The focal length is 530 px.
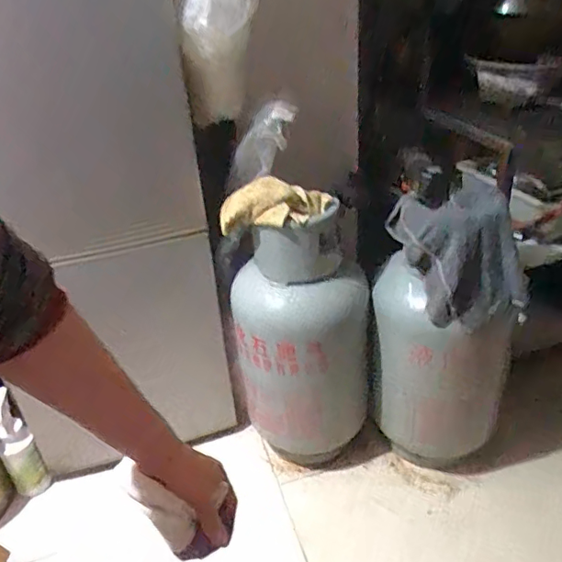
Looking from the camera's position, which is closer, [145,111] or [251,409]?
[145,111]

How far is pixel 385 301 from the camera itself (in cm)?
117.8

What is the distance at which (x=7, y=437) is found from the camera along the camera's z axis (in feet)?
4.120

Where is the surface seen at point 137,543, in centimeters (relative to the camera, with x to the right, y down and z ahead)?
(-35.1, 64.0, 130.3)

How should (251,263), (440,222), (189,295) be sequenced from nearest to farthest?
(440,222)
(251,263)
(189,295)

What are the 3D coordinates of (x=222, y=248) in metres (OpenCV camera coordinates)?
(-0.129, -0.072, 1.178)

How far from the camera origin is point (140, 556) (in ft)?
4.238

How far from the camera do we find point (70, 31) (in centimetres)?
103.3

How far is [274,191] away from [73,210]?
1.607ft

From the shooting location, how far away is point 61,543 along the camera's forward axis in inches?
50.49

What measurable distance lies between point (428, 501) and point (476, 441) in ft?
0.619

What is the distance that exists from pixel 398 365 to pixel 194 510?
2.482ft

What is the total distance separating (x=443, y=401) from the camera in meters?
1.224

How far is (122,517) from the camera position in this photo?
132.9 centimetres

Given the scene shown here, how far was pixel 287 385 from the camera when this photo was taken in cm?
115.2

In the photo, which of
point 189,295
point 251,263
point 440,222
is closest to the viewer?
point 440,222

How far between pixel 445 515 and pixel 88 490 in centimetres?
87.1

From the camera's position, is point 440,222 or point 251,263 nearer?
point 440,222

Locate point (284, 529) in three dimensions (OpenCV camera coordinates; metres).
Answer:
(0.008, 0.594, 1.281)

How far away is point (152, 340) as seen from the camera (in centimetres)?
144.3

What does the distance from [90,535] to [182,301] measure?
61.2cm

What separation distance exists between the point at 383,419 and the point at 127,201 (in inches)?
32.27
